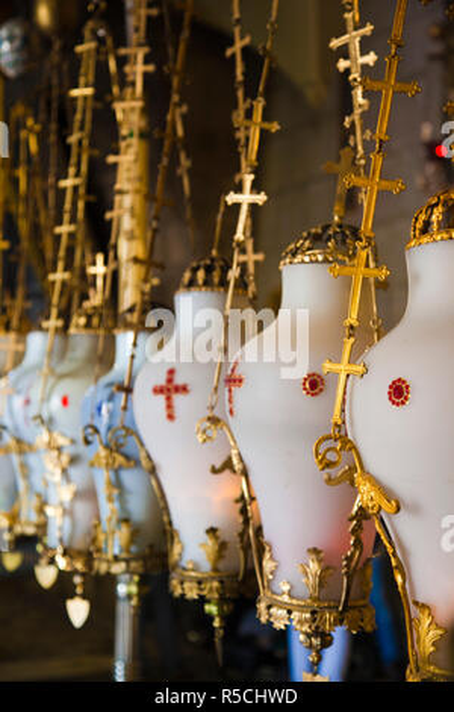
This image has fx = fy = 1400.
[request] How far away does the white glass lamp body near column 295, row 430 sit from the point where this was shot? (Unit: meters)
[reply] 1.400 meters, roughly.
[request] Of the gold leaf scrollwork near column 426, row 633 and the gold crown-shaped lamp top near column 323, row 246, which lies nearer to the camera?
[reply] The nearer one is the gold leaf scrollwork.
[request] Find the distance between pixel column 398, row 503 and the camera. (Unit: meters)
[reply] Approximately 1.225 meters.
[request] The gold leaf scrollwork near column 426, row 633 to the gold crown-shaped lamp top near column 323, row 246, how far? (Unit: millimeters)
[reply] The distance is about 441 millimeters.
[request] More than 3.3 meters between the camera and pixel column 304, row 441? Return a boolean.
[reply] False
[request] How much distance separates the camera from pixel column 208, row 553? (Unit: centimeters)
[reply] It's roughly 164.3 centimeters from the lens.
